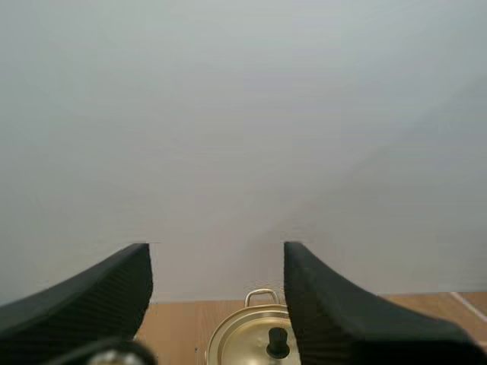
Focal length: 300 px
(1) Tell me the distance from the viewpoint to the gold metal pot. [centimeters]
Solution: 38.0 cm.
